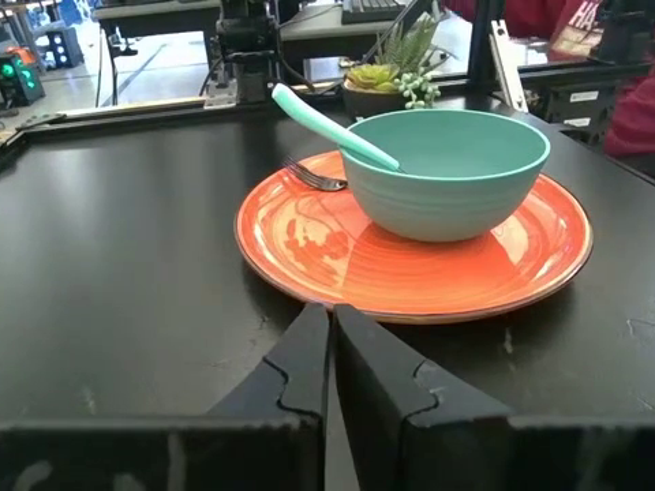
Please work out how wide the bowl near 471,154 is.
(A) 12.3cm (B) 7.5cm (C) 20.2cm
A
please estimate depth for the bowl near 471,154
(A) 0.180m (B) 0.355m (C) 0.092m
B
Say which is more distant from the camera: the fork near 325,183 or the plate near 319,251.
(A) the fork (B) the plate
A
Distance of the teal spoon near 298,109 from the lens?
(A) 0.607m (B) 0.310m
B
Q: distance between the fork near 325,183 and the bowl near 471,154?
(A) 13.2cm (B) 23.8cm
A
